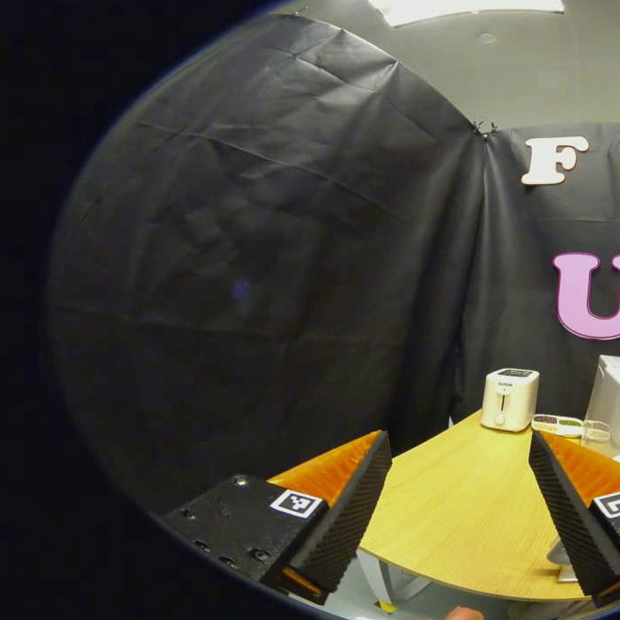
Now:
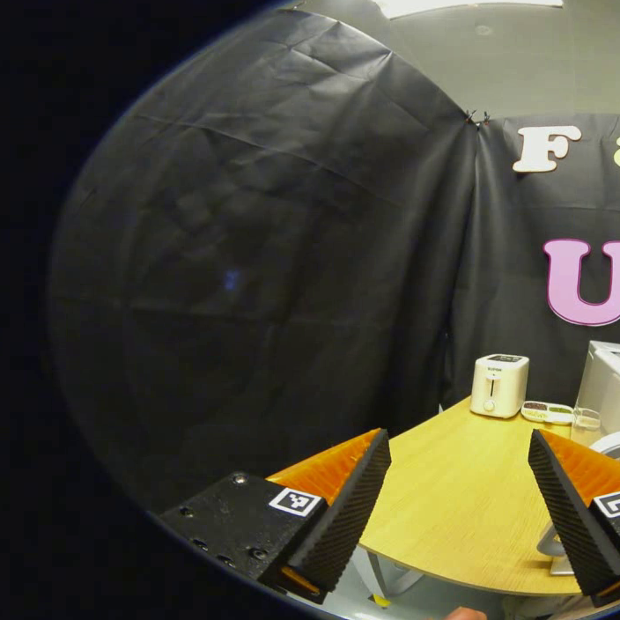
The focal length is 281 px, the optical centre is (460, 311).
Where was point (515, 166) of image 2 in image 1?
[524, 178]
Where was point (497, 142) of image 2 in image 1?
[504, 154]
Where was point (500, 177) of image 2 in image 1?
[509, 190]
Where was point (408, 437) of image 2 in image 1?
[419, 451]
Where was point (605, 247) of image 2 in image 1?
[614, 260]
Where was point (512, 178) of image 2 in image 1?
[520, 191]
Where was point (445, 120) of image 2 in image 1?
[453, 131]
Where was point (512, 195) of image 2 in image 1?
[522, 209]
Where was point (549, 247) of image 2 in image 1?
[558, 260]
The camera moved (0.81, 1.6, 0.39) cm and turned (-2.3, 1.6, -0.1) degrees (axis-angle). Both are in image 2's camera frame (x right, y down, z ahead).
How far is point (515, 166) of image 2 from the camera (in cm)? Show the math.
Same point in image 1: (524, 178)
Lens distortion: too large to triangulate
Depth by eye ≈ 97.7 cm
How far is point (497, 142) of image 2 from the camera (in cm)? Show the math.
Same point in image 1: (504, 154)
Lens distortion: too large to triangulate
Depth by eye ≈ 104.7 cm
